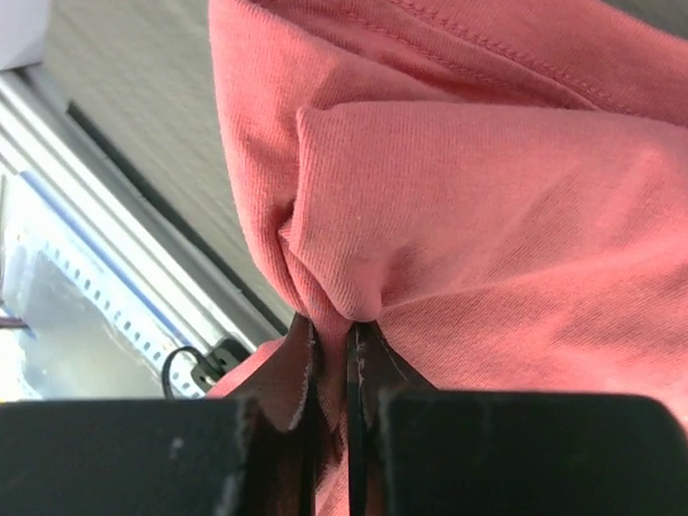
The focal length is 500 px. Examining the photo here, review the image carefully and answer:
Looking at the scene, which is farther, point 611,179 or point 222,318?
point 222,318

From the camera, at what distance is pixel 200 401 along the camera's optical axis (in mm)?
34

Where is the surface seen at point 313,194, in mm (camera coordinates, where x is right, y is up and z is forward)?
(-7, 14, 113)

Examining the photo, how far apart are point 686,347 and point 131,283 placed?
0.328 m

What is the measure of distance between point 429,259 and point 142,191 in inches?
9.70

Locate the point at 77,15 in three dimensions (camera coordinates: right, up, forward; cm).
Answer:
(-13.0, 11.8, 24.0)

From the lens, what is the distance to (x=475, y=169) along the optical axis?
117mm

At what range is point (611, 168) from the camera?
0.390 ft

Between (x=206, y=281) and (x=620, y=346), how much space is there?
0.240 meters

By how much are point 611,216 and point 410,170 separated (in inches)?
2.12

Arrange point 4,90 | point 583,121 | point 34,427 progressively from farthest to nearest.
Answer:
point 4,90, point 583,121, point 34,427

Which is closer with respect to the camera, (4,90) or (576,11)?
(576,11)

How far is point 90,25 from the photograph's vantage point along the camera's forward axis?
9.40 inches

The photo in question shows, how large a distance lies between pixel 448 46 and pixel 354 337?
0.253ft

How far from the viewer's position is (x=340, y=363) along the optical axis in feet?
0.335

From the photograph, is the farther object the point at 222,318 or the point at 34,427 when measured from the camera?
the point at 222,318

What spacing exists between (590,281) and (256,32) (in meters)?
0.110

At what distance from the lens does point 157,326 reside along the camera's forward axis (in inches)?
14.41

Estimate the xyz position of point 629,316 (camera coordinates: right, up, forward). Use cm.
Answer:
(8.3, -1.7, 14.3)

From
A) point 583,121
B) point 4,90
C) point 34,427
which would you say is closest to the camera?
point 34,427

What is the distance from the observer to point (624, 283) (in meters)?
0.138

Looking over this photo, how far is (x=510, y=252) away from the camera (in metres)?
0.130

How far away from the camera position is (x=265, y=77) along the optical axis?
0.120 m
